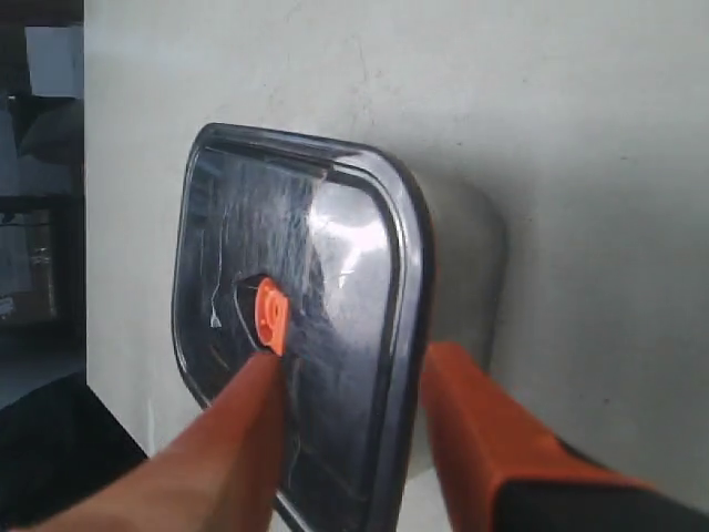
<question>Looking at this photo, is the lid at <289, 255> farther from the camera than pixel <188, 272>?</question>
<answer>No</answer>
<question>How far away from the viewer does pixel <435, 108> sit? Measure in cm. Reply in plain English.</question>
<answer>Estimated at 27.4 cm.</answer>
<question>Is pixel <609, 204> farther from the camera than pixel <20, 119>?</question>
<answer>No</answer>
<question>What's the as-the-crow-flies distance from pixel <609, 204> to the lid at <289, 255>? Measure in cm. Reply in plain English.</question>
<answer>Approximately 12.8 cm.</answer>
<question>Distance, pixel <435, 108> to pixel <20, 119>? Measure in cm. Reply in plain English.</question>
<answer>roughly 209.8 cm</answer>
